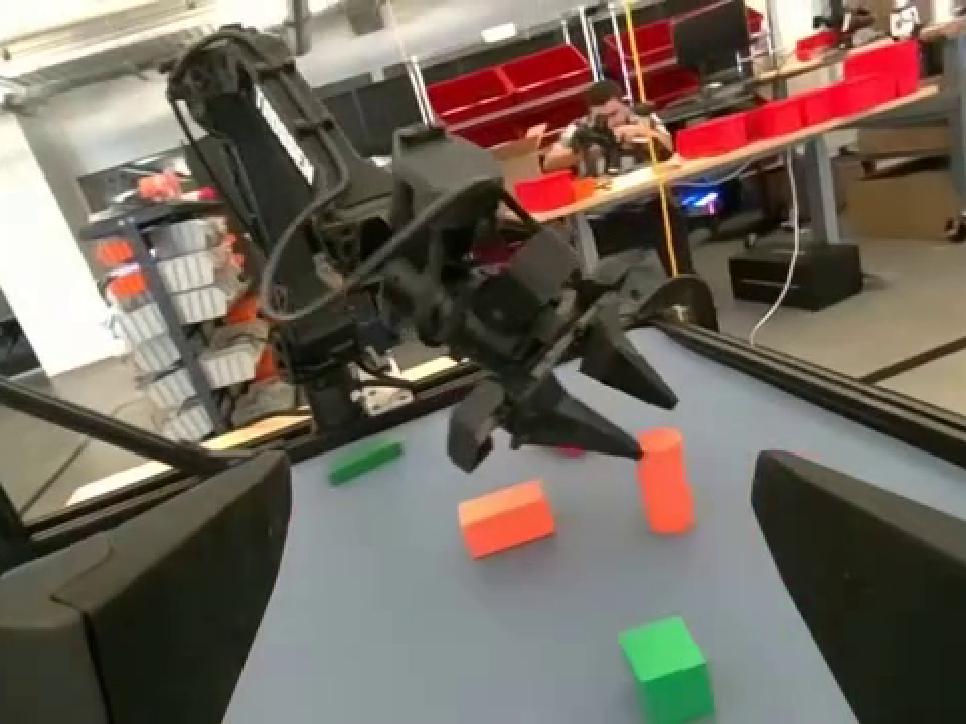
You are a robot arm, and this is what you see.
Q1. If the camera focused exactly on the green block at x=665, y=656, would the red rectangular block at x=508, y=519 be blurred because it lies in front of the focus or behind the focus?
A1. Behind the focus.

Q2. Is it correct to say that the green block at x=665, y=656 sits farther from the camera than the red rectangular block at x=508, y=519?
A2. No.

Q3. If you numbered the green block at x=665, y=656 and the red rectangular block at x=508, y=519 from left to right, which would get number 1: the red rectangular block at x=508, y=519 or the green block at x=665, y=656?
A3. The red rectangular block.

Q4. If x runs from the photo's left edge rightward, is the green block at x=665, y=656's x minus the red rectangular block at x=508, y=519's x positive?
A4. Yes.

